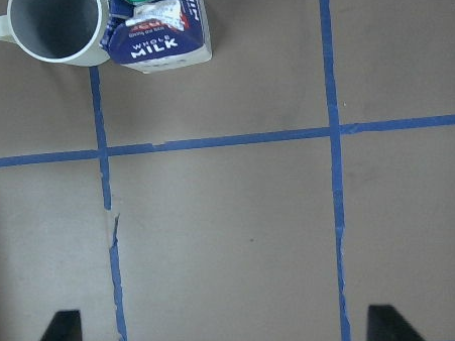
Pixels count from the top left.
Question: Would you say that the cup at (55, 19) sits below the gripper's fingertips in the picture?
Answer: no

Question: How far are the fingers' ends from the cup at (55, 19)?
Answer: roughly 0.404 meters

